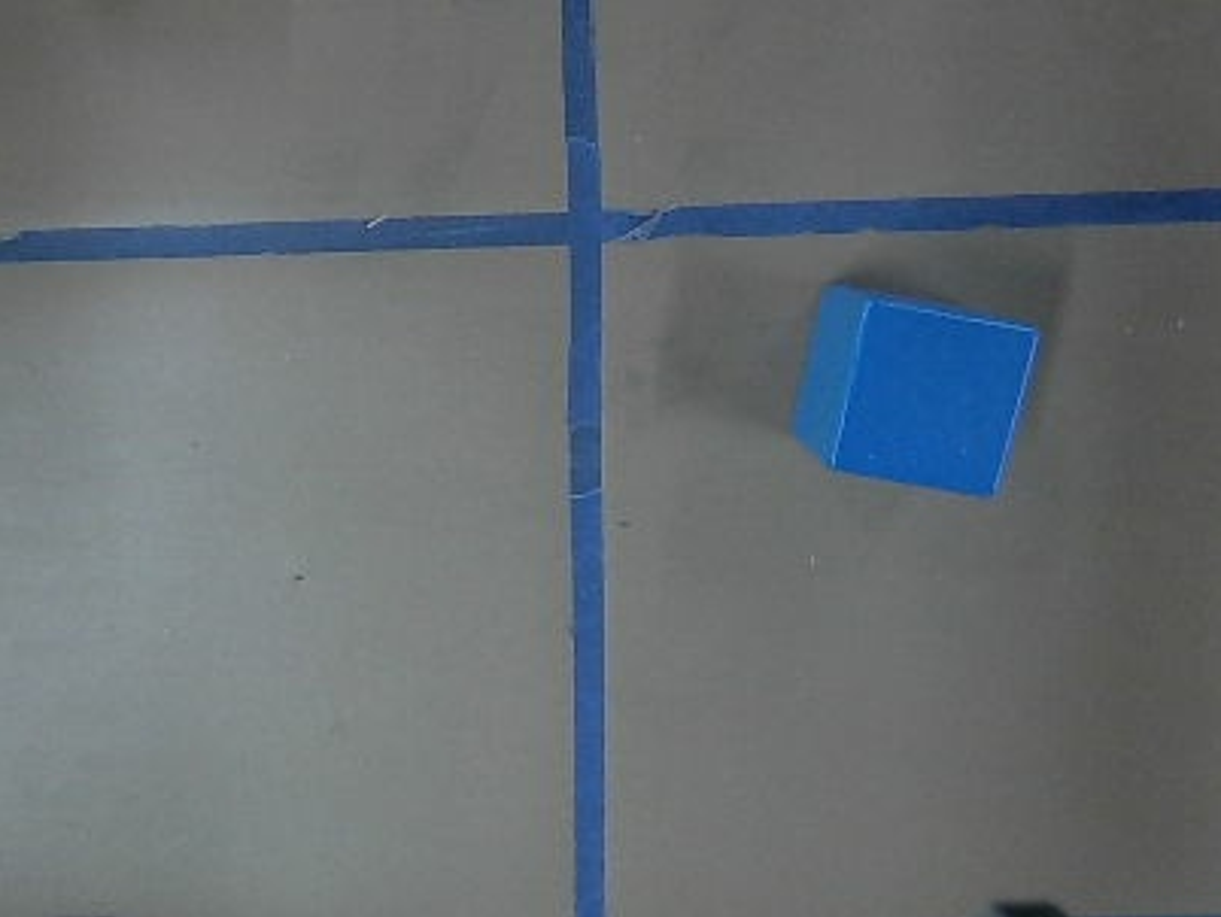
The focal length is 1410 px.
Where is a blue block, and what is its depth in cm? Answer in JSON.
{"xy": [912, 387], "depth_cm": 38.9}
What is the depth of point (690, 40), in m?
0.422
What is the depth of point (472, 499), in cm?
45.0
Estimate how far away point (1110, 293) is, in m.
0.432
